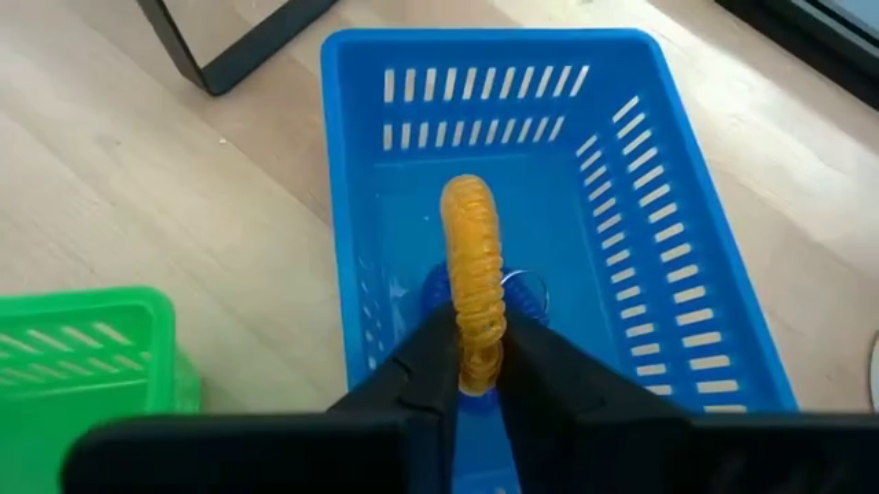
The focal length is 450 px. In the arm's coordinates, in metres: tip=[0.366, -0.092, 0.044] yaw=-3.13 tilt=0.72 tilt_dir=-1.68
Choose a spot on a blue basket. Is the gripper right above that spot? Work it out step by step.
Blue basket: at (659, 206)
Spot straight below the gripper: (481, 321)
Gap right in the image ≈ 0.070 m
Gap up in the image ≈ 0.047 m
Image right, in the arm's axes = (cos(yaw), sin(yaw)) = (cos(-3.13), sin(-3.13)) = (-1.000, -0.012)
Image up, in the arm's axes = (-sin(yaw), cos(yaw)) = (0.012, -1.000)
Move = gap right × image right + gap up × image up = 0.070 × (-1.000, -0.012) + 0.047 × (0.012, -1.000) = (-0.069, -0.048) m
Goal = tip + move = (0.366, -0.092) + (-0.069, -0.048) = (0.297, -0.140) m
Length of the move = √((-0.069)² + (-0.048)²) = 0.084 m
Lined up (within 0.02 m)? 0.084 ≥ 0.02, so no
